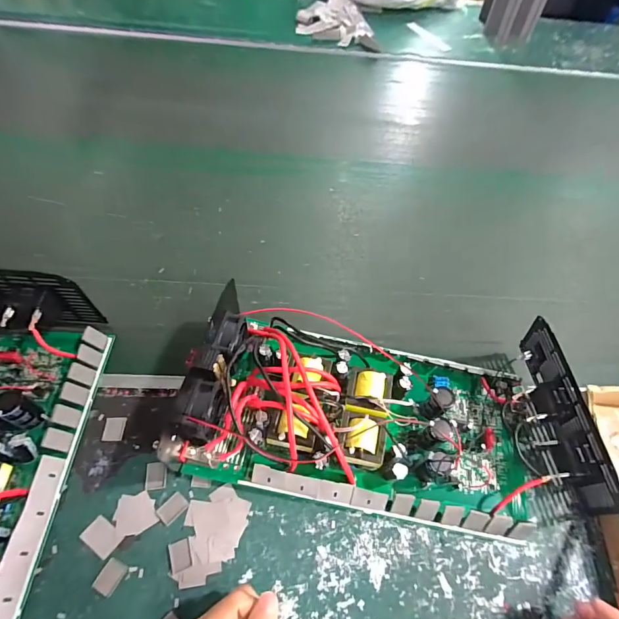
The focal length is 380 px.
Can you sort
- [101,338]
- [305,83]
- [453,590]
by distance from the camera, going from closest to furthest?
[453,590]
[101,338]
[305,83]

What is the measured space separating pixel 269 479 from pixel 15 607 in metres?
0.22

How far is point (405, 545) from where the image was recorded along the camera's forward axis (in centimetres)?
33.2

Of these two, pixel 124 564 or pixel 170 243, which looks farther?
pixel 170 243

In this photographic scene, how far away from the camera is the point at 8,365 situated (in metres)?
0.42

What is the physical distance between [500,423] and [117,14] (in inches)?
46.63

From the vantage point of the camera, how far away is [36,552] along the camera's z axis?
32.5 cm

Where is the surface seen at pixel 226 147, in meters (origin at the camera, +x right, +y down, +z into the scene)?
(-0.151, -0.296, 0.744)

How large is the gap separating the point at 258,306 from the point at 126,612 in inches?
12.94

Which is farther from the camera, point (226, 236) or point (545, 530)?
point (226, 236)

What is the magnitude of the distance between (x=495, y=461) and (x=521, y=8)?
106.1 centimetres

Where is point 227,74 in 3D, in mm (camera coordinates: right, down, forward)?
(-147, -427, 749)

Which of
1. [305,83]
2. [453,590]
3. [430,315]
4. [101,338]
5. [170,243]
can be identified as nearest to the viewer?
[453,590]

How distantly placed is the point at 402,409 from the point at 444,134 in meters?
0.85

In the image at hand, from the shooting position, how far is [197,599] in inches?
12.23

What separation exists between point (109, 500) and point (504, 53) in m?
1.18

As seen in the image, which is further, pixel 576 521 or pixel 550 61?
pixel 550 61

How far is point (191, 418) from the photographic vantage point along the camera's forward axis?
1.092 ft

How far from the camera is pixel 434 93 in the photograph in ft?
3.10

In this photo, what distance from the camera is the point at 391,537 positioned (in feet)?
1.10

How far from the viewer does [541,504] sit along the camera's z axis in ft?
1.16

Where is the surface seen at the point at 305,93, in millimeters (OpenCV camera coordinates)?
(-5, -448, 839)

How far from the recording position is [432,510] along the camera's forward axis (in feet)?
1.08
